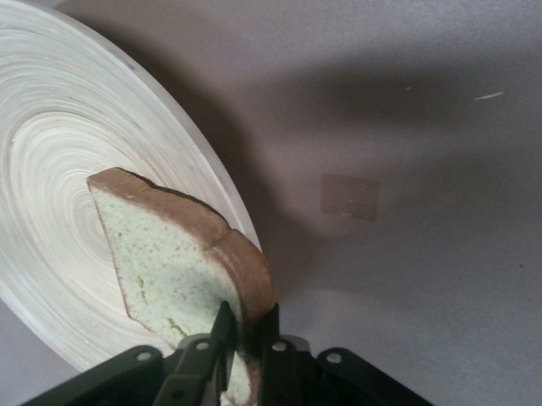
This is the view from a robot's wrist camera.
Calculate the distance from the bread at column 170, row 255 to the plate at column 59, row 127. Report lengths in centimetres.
12.6 cm.
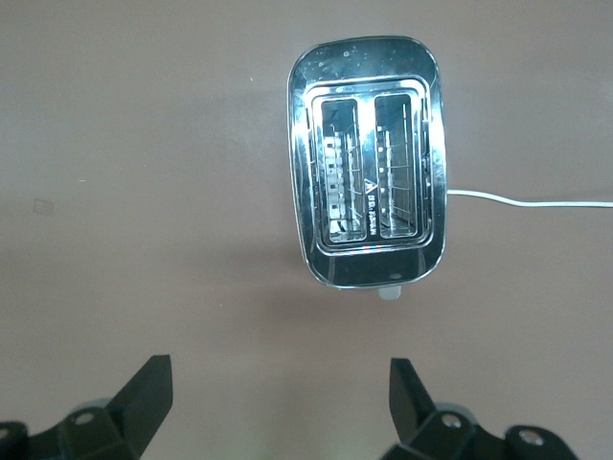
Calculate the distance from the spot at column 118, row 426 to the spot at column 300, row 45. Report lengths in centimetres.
52.5 cm.
